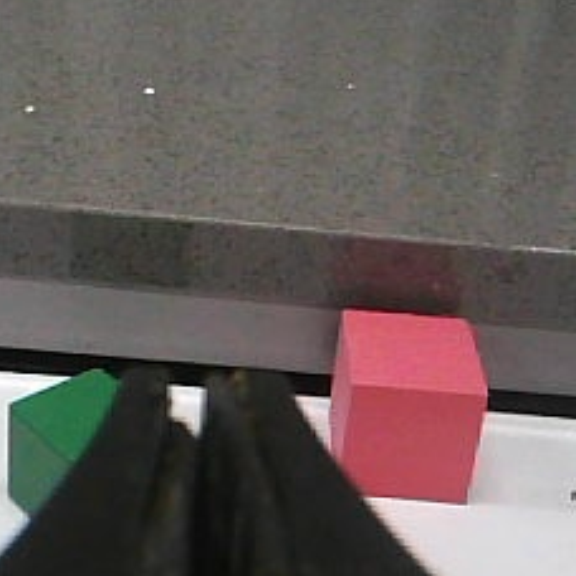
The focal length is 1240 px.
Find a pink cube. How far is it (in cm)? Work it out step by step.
Pixel: (408, 372)
Opposite edges: (400, 495), (416, 316)
Size in pixels = √((416 − 400)² + (495 − 316)²) = 180 px
Physical size ≈ 8.0 cm
Depth = focal length × physical size ÷ size in pixels = 1240 × 8.0 ÷ 180 = 55.1 cm
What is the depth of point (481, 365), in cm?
60.6
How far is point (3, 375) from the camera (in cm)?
61.1
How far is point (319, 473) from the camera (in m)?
0.096
